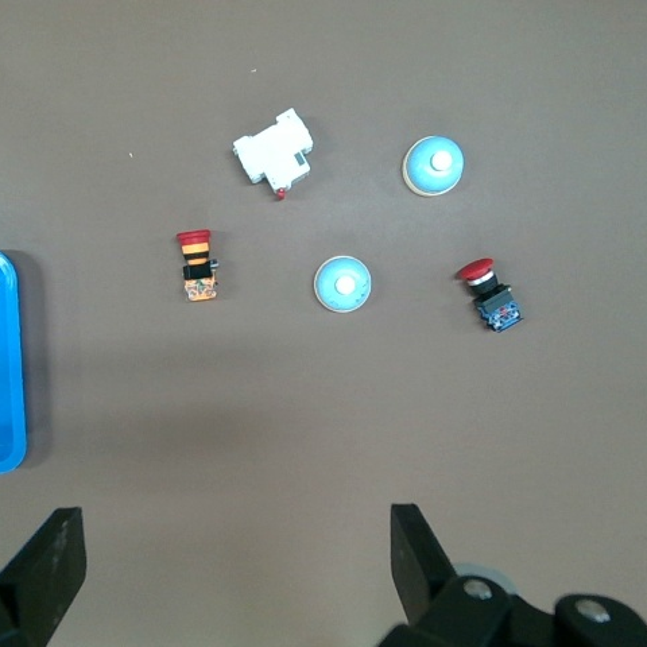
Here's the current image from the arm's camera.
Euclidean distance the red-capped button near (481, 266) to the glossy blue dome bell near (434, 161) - 12.4 cm
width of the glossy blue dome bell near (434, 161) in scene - 6.1 cm
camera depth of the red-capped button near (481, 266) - 56.6 cm
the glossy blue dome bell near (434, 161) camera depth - 54.6 cm
